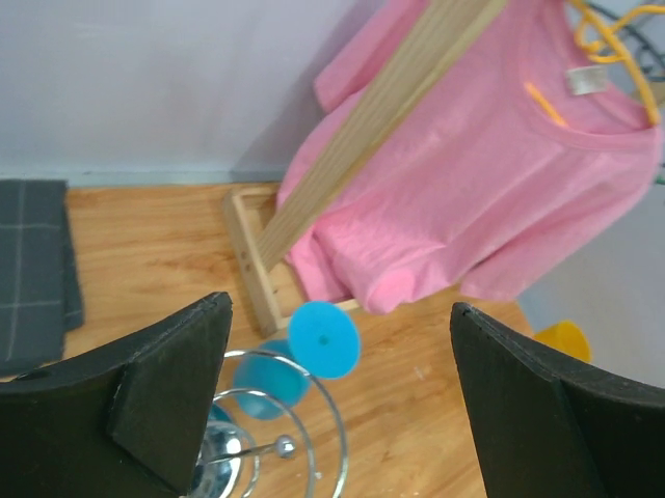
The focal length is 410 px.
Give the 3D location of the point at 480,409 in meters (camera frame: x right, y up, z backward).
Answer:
(0.040, -0.044, -0.113)

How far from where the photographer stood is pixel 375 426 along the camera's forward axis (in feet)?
2.056

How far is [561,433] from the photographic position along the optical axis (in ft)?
0.235

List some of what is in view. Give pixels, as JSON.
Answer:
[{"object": "rack", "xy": [342, 435]}]

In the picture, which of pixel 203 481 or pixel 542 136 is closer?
pixel 203 481

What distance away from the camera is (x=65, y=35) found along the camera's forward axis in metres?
0.415

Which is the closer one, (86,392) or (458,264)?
(86,392)

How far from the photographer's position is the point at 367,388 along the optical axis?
65.2 cm

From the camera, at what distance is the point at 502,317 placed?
906mm

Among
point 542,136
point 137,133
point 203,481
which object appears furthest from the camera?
point 137,133

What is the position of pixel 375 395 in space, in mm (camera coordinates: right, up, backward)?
(59, -231, -653)

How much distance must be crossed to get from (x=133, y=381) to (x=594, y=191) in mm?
573

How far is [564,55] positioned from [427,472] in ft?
1.995

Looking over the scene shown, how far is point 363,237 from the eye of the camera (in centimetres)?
68.3

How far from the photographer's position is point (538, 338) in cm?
73.1

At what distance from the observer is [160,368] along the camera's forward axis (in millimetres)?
93

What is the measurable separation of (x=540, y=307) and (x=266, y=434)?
0.731 meters

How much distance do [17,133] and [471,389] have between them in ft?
1.976
